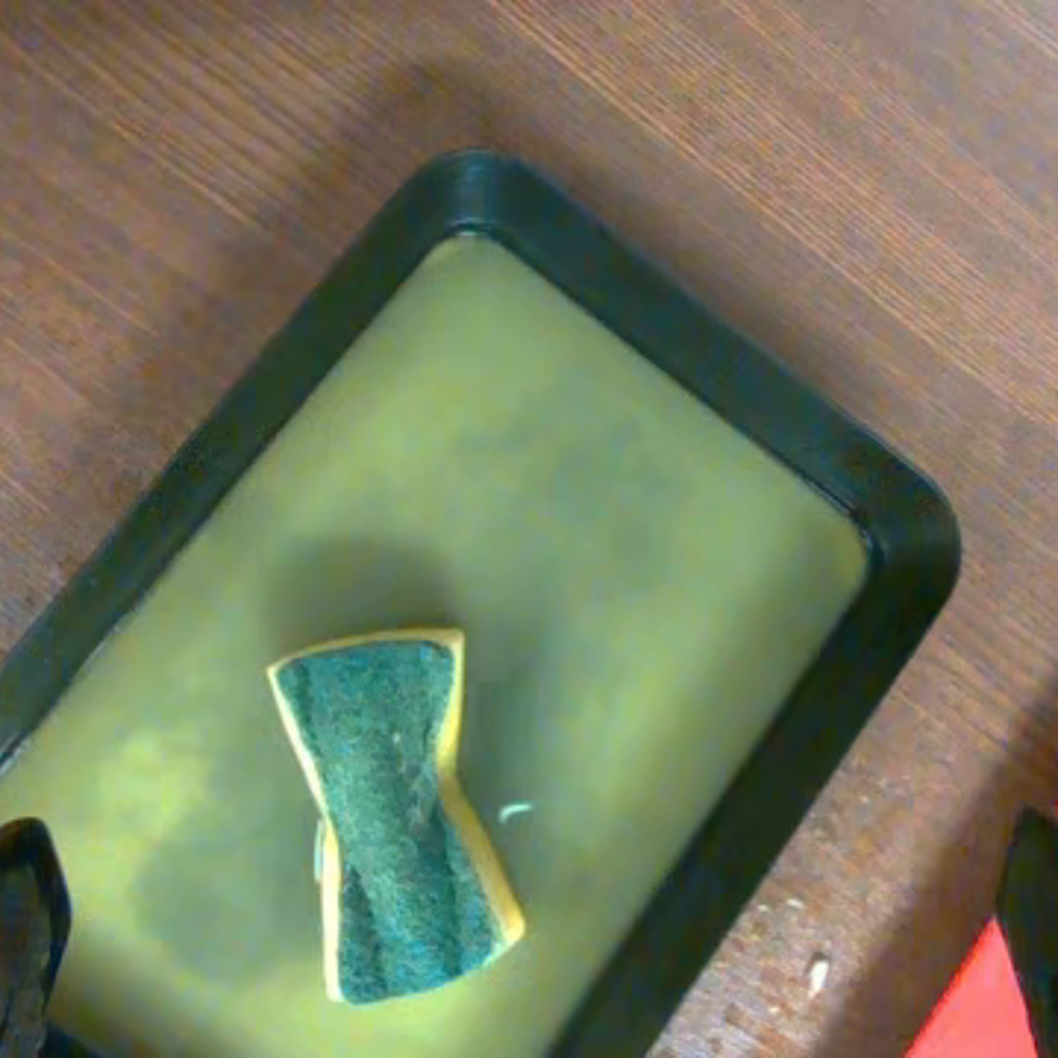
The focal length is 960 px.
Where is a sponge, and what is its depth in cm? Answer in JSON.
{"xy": [424, 915], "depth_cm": 24.8}
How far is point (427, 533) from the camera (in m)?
0.288
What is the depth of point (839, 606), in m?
0.304
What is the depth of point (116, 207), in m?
0.291
